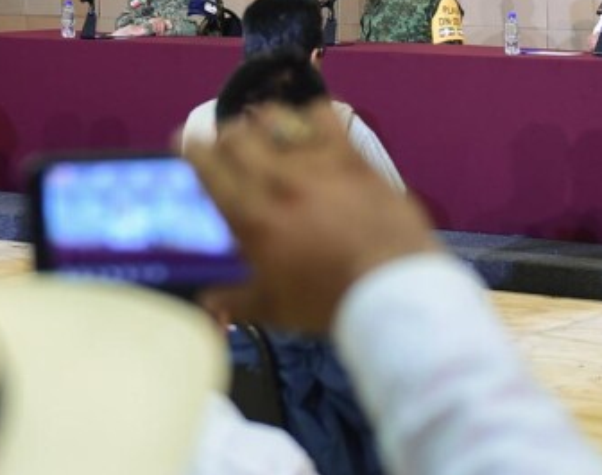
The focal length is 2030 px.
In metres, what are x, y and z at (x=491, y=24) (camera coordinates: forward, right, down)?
(9.85, 0.92, -1.02)

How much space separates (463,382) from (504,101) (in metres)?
6.57

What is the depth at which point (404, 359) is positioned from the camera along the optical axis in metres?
0.79

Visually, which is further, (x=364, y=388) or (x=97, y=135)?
(x=97, y=135)

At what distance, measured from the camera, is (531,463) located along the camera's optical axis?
2.51 ft

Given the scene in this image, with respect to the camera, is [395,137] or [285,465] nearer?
[285,465]

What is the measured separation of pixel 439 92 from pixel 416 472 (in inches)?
264

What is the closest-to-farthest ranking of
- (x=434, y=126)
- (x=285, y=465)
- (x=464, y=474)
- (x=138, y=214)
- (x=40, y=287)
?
1. (x=464, y=474)
2. (x=40, y=287)
3. (x=138, y=214)
4. (x=285, y=465)
5. (x=434, y=126)

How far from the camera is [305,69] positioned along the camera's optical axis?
3.30 metres

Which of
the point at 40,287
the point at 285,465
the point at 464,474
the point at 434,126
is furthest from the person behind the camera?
the point at 434,126

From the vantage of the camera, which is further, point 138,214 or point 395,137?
point 395,137

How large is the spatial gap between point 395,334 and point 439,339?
19mm

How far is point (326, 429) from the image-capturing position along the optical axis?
108 inches

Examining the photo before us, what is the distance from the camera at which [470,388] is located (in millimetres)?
778

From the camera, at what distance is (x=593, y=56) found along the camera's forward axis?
7.25 metres

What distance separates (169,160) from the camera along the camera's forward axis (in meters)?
1.33

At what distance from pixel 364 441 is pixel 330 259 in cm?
194

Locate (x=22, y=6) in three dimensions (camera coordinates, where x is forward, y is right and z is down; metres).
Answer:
(11.22, -1.54, -1.27)

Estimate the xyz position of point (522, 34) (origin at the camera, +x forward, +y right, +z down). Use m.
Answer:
(9.74, 1.05, -0.96)

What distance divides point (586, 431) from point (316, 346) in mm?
2547

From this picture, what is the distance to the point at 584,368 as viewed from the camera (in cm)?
593

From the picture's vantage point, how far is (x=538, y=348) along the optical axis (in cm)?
621

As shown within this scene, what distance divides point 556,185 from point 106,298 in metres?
6.40
